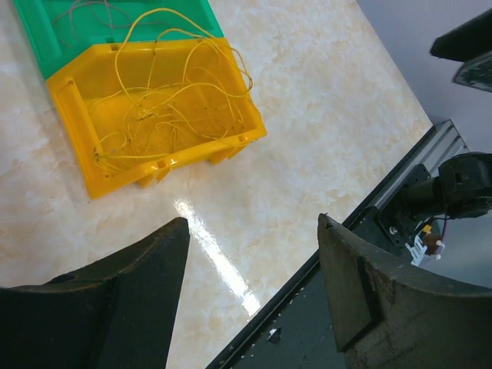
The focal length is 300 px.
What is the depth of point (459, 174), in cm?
42.7
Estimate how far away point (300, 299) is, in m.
0.379
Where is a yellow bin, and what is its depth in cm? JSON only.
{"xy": [180, 109], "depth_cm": 36.7}
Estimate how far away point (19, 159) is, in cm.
27.6
